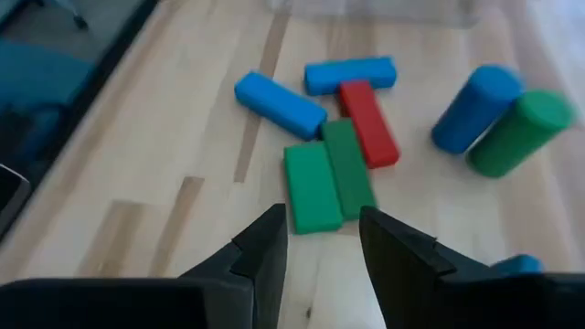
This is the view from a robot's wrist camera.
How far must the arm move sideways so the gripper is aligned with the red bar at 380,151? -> Close to 46 millimetres to the right.
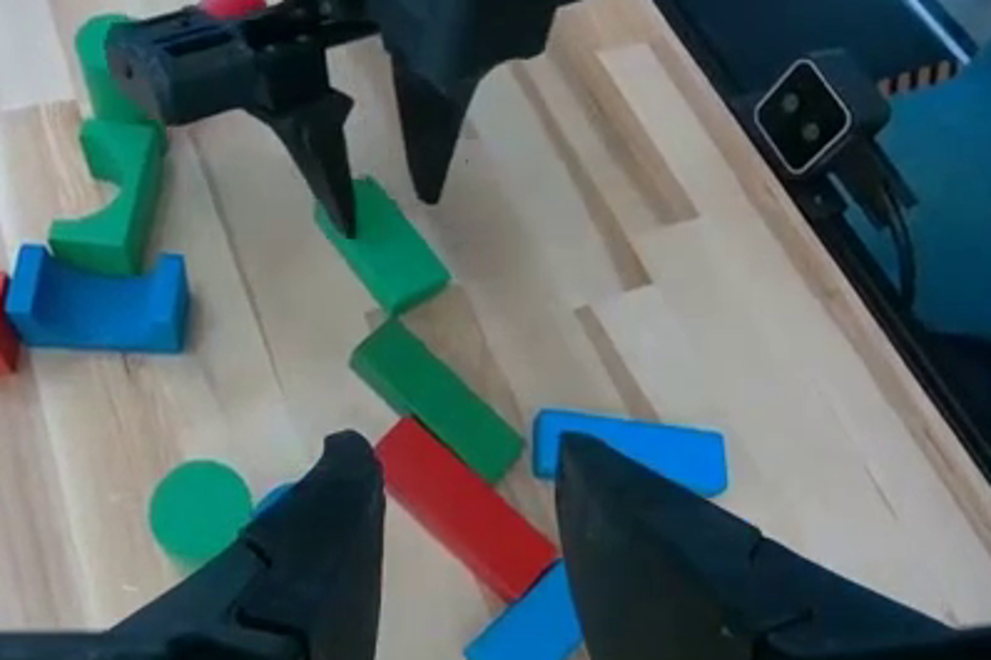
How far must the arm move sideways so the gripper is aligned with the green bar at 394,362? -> Close to 11 millimetres to the left.
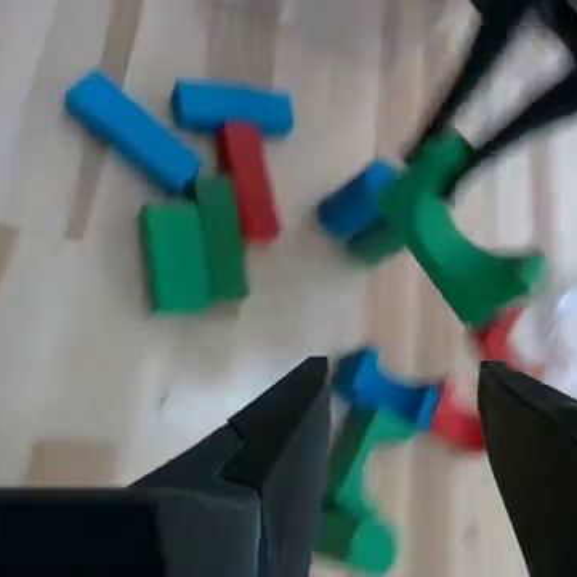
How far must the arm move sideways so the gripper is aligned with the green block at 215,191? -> Close to 100 millimetres to the left.
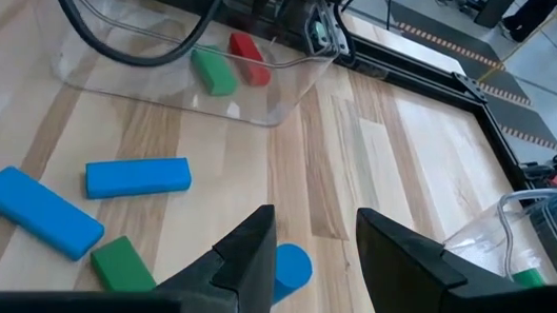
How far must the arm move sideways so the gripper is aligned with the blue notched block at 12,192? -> Close to 191 millimetres to the left.
